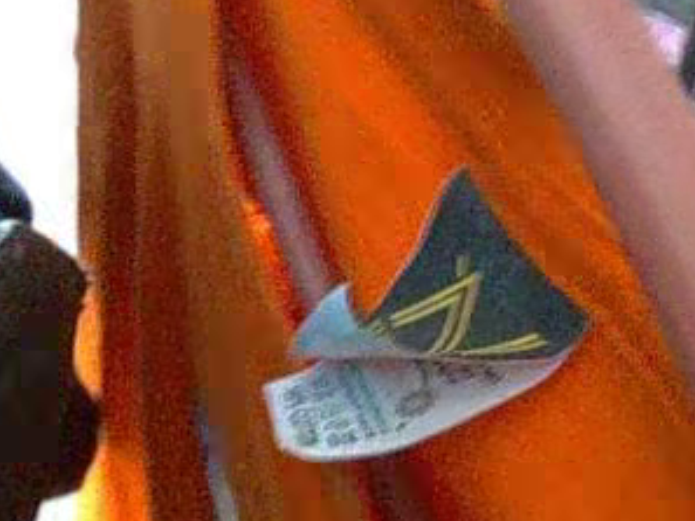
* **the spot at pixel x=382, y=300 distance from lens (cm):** 10.9
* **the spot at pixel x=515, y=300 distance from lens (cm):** 9.9
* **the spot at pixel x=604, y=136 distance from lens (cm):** 7.4
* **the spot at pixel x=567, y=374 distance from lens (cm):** 9.5
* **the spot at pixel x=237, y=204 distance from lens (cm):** 13.1
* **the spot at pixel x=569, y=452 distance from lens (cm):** 9.4
